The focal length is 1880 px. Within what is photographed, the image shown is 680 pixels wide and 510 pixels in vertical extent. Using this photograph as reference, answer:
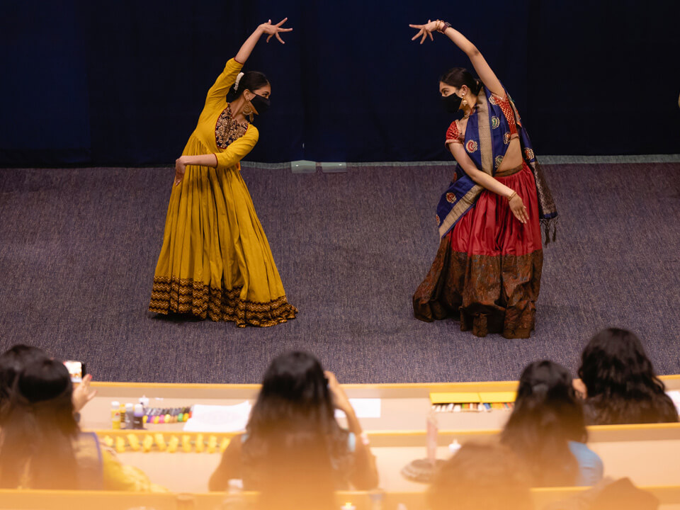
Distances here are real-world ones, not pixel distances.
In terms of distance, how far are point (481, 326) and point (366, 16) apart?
4.74 metres

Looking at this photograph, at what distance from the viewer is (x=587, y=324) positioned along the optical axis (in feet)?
29.8

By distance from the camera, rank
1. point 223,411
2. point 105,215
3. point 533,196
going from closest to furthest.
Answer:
1. point 223,411
2. point 533,196
3. point 105,215

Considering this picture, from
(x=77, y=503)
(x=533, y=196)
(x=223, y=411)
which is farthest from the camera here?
(x=533, y=196)

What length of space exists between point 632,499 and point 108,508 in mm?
1153

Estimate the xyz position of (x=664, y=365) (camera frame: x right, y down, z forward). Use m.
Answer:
(1.45, 0.49, 8.36)

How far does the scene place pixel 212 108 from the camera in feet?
28.4

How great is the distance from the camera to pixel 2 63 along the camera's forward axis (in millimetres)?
13242

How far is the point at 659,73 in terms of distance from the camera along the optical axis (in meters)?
13.3

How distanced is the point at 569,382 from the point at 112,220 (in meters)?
7.56

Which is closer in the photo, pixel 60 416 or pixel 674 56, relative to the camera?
pixel 60 416

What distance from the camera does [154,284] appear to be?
9.14 meters

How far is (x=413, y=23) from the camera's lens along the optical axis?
1298cm

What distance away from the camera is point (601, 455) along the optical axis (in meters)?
4.82

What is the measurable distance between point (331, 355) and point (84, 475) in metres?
4.27

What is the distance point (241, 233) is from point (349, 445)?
4.53 metres

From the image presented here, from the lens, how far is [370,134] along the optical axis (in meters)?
13.7

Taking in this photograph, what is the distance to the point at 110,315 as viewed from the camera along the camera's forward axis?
937cm

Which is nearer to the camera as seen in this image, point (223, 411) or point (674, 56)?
point (223, 411)

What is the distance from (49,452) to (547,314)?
5.33m

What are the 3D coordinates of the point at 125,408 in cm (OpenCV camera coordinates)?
(-65, 46, 567)

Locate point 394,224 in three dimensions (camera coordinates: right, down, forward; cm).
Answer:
(34, -19, 1164)

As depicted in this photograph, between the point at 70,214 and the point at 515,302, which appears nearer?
the point at 515,302
